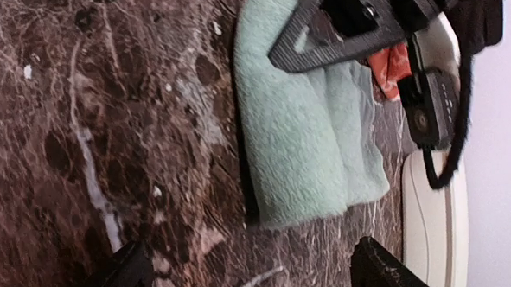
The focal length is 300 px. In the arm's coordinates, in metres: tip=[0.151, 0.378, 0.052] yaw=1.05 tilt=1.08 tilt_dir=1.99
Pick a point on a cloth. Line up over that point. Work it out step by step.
Cloth: pixel (315, 158)
Where the gripper would land: (183, 243)
Offset right in the image ~ 0.045 m
Offset up in the image ~ 0.040 m
Image right, in the arm's axes = (cos(yaw), sin(yaw)) = (cos(1.05), sin(1.05)) = (0.498, 0.867)
Image up, in the arm's axes = (-sin(yaw), cos(yaw)) = (-0.867, 0.498)
Move = offset right * image right + offset up * image up = 0.045 * (0.498, 0.867) + 0.040 * (-0.867, 0.498) = (-0.012, 0.059) m
Goal = tip + move = (0.151, 0.378) + (-0.012, 0.059) = (0.139, 0.437) m
Distance to move = sqrt((-0.012)**2 + 0.059**2) = 0.060 m
Lined up to begin with (within 0.02 m)? 0.060 >= 0.02, so no
